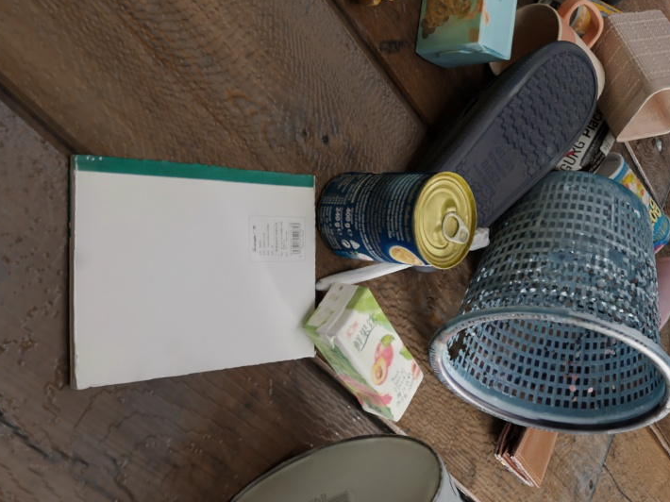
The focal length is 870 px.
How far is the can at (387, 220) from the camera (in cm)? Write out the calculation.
Opposite edges: (316, 219), (477, 219)
Physical span ≈ 13.0 cm
Span in pixels = 477 - 316 = 161 px
Distance from the camera = focal length * physical span / span in pixels = 870 * 13.0 / 161 = 70.2 cm
